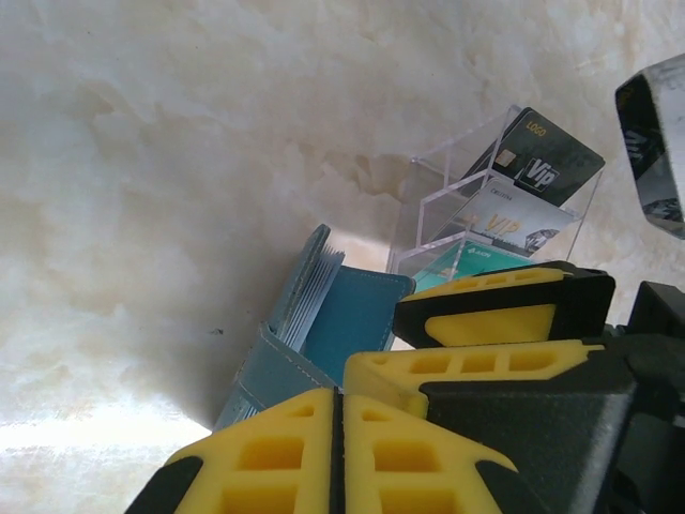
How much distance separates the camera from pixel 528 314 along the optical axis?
15.0 cm

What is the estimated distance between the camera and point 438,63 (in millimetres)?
263

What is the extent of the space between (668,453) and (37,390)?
0.201 m

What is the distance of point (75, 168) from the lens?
0.164 metres

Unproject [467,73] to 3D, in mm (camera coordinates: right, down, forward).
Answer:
(88, -124, 278)

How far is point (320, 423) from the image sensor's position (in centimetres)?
7.5

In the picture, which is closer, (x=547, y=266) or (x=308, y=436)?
(x=308, y=436)

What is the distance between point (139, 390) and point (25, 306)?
5.7cm

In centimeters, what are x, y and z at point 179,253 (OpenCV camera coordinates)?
(-7.0, -0.3, 18.9)

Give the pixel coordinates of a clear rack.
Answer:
(428, 186)

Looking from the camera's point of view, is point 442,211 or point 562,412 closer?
point 562,412

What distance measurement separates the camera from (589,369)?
0.082m

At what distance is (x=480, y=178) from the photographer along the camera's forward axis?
216 millimetres

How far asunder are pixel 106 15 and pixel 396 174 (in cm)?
16.1

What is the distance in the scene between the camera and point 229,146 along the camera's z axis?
0.196 m

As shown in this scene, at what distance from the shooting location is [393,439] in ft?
0.232

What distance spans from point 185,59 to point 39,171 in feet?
0.248

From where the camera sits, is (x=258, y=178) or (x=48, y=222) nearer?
(x=48, y=222)
